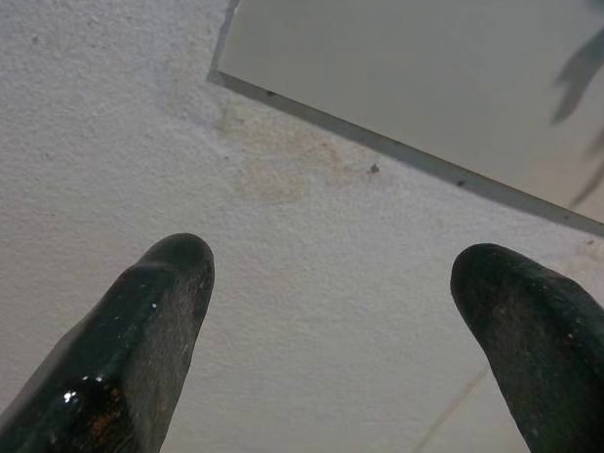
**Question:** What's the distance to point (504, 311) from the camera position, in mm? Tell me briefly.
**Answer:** Seen from the camera, point (504, 311) lies at a depth of 80 mm.

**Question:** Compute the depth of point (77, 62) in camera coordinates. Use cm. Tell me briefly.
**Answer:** Along the camera's viewing axis, point (77, 62) is 17.7 cm out.

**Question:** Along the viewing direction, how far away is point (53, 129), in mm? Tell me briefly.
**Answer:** Point (53, 129) lies at roughly 191 mm from the camera.

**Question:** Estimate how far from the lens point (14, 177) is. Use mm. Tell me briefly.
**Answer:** The camera sees point (14, 177) at a depth of 202 mm.

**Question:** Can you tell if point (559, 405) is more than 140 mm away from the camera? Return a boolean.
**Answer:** False

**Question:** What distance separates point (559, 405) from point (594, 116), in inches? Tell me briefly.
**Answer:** The distance of point (559, 405) from point (594, 116) is about 8.6 in.

